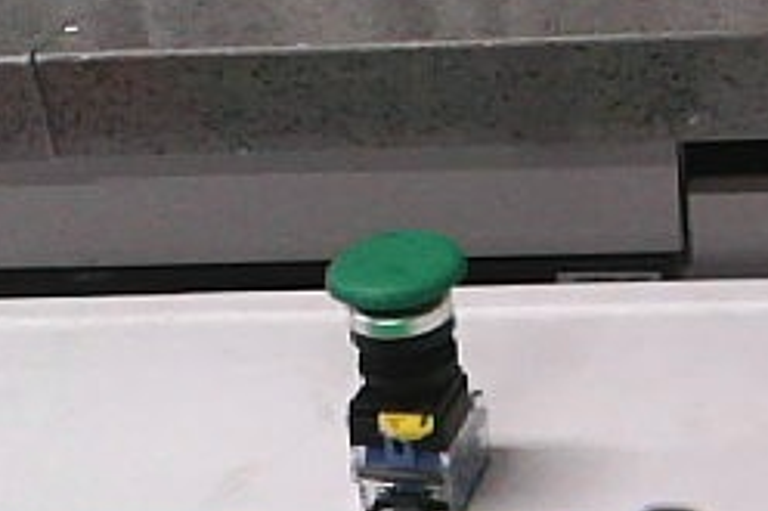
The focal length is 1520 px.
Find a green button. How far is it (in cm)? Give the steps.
Location: (404, 270)
Endpoints: (326, 284), (467, 261)
Apparent span = √((467 − 326)² + (284 − 261)²) = 143 px
Real span ≈ 3.9 cm
Distance = focal length × real span ÷ apparent span = 1520 × 3.9 ÷ 143 = 41.5 cm
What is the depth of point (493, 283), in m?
0.58
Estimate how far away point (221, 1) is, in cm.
58.3
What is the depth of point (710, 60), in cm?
51.4
